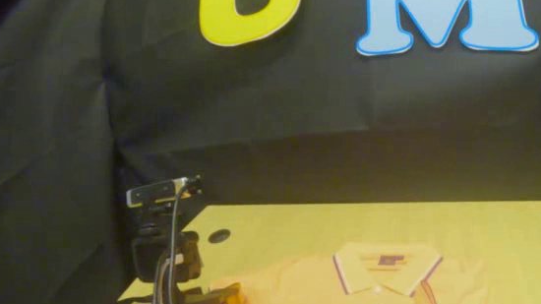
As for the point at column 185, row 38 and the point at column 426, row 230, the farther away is the point at column 185, row 38.
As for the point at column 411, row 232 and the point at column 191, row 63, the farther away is the point at column 191, row 63.
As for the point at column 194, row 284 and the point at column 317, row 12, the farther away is the point at column 317, row 12.
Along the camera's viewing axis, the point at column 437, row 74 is 0.52 m out.
